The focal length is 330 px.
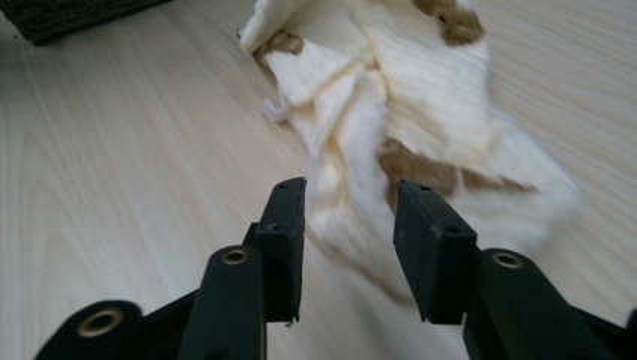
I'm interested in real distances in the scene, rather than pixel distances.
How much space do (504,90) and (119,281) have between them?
0.233 meters

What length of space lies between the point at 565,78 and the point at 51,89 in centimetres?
34.1

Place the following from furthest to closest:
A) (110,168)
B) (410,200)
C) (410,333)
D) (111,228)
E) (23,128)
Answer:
(23,128)
(110,168)
(111,228)
(410,333)
(410,200)

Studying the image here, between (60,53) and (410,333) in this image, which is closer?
(410,333)

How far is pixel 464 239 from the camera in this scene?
6.7 centimetres

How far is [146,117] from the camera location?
20.3 cm

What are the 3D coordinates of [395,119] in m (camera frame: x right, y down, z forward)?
(0.040, -0.031, 0.168)

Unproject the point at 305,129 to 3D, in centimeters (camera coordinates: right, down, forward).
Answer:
(-0.7, -2.8, 18.2)

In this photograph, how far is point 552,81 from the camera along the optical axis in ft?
0.662

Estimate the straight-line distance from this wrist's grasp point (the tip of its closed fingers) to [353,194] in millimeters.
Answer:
13

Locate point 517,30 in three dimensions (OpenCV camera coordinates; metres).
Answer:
(0.144, -0.107, 0.233)

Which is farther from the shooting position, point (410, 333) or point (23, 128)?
point (23, 128)

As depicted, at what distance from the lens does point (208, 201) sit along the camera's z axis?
165mm

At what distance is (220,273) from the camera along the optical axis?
6.3cm

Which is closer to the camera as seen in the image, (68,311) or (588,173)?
(68,311)

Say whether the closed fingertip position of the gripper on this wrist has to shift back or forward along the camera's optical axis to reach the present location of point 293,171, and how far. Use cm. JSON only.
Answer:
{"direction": "forward", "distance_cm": 6.0}

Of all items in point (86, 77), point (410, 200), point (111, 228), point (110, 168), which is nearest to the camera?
point (410, 200)

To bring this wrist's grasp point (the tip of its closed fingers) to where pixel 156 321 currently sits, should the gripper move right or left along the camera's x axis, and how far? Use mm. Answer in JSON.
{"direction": "left", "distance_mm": 38}

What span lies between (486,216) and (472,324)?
5.3 centimetres

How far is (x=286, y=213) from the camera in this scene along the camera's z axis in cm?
7.9

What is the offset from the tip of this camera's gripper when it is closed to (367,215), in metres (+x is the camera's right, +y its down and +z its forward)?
(0.009, 0.007, 0.008)

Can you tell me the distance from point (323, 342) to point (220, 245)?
0.208ft

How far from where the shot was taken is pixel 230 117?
0.651ft

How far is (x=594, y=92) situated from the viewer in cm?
19.5

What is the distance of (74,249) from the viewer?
15.5 centimetres

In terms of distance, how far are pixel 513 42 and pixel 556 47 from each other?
0.091 ft

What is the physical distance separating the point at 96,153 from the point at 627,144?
0.293 metres
